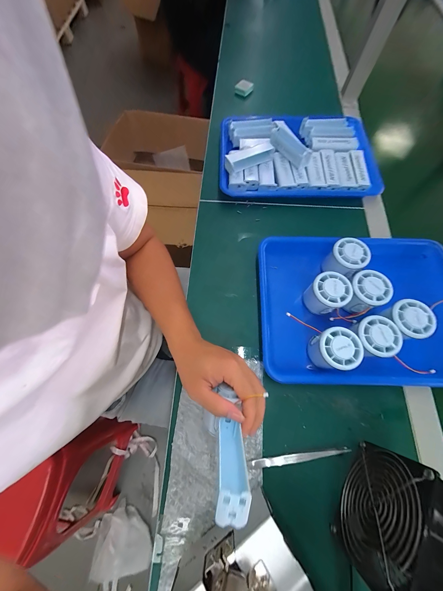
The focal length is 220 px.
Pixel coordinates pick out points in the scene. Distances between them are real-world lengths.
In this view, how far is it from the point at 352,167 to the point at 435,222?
54.0 centimetres

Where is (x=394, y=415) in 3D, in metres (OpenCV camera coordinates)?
(0.257, 0.178, 0.326)

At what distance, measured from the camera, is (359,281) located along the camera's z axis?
34.1cm

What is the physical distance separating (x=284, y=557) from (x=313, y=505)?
0.11m

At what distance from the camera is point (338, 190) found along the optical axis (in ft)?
1.50

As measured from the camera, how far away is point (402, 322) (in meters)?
0.32

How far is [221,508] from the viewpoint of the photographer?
172 millimetres

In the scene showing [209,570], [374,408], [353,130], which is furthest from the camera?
[353,130]

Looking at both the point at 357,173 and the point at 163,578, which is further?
the point at 357,173

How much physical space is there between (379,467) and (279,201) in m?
0.46

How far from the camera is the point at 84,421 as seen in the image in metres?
0.30

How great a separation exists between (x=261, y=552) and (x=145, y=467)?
89.7cm

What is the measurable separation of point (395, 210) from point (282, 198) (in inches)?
25.73

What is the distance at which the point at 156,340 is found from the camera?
440mm

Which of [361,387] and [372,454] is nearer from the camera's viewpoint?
[372,454]

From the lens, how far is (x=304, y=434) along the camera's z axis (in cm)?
31.5

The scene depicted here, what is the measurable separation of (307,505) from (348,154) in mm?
656

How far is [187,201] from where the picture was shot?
2.906 feet

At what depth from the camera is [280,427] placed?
1.054ft

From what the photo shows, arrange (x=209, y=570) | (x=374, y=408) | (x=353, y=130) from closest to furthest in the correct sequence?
1. (x=209, y=570)
2. (x=374, y=408)
3. (x=353, y=130)

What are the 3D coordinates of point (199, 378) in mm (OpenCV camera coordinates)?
(-26, 100, 265)

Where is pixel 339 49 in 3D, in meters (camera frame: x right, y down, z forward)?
(0.367, -0.765, 0.684)

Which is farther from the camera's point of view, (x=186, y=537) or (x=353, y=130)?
(x=353, y=130)
